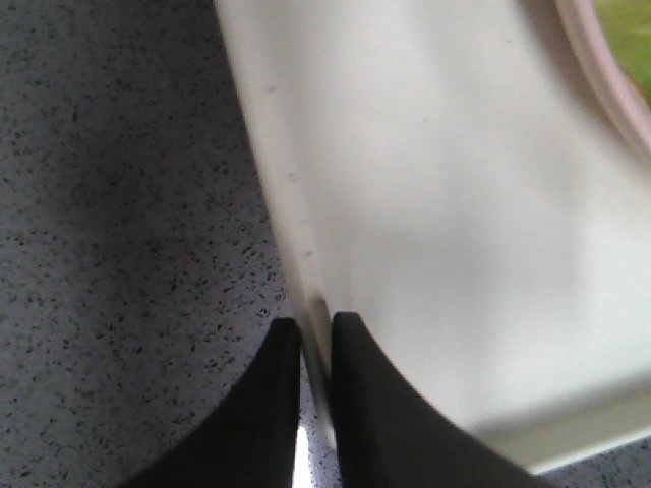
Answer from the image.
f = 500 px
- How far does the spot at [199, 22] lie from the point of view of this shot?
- 0.21 m.
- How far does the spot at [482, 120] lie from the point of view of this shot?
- 0.14 m.
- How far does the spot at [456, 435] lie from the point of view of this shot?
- 0.07 m.
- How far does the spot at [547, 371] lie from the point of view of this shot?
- 0.13 m.
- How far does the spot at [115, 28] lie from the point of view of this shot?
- 0.21 m.
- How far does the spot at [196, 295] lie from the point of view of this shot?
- 0.21 m.
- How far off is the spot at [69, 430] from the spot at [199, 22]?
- 0.17 m.
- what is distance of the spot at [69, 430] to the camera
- 0.20 m.
